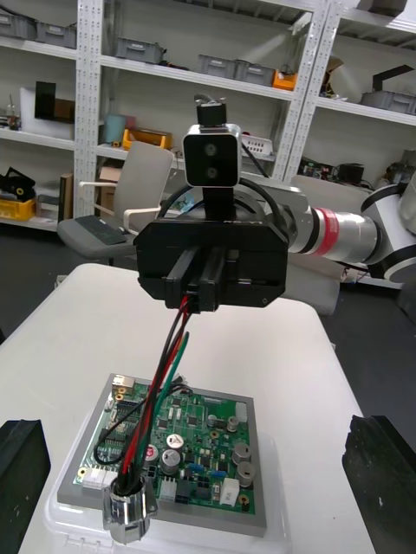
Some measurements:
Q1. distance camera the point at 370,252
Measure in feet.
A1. Approx. 1.4 feet

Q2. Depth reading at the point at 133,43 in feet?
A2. Approx. 7.0 feet

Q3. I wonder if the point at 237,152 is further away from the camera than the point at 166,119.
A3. No

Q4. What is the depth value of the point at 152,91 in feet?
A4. Approx. 8.5 feet

